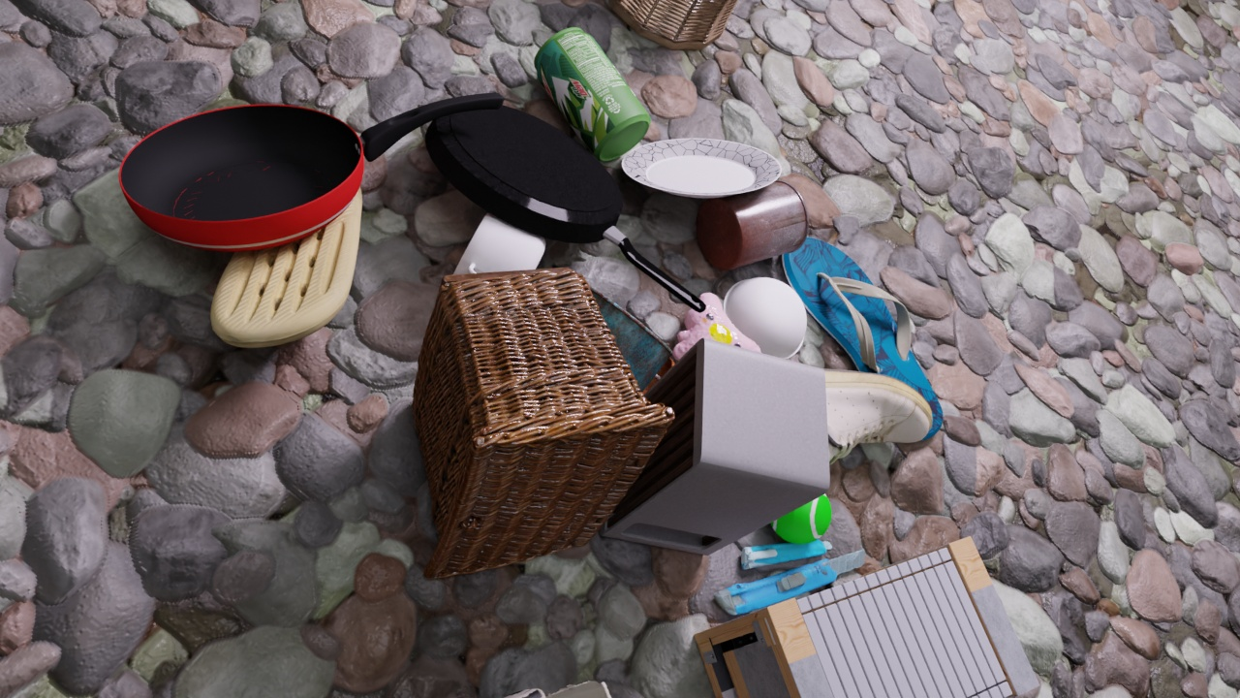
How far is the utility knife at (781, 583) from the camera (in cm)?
92.2
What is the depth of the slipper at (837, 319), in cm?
108.7
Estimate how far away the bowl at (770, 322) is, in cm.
104.9
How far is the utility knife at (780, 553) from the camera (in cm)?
93.3
